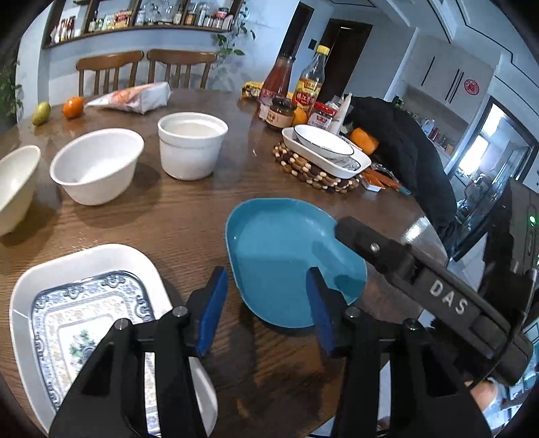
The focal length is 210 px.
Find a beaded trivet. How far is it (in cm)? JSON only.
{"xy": [292, 163], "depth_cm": 29.8}
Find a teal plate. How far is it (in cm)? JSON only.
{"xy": [276, 239], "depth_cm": 19.8}
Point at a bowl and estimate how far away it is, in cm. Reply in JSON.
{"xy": [107, 166], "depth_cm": 18.8}
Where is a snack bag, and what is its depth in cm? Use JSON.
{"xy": [141, 99], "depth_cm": 29.7}
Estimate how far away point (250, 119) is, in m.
0.44
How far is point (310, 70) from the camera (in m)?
0.42
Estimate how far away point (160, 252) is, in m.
0.15
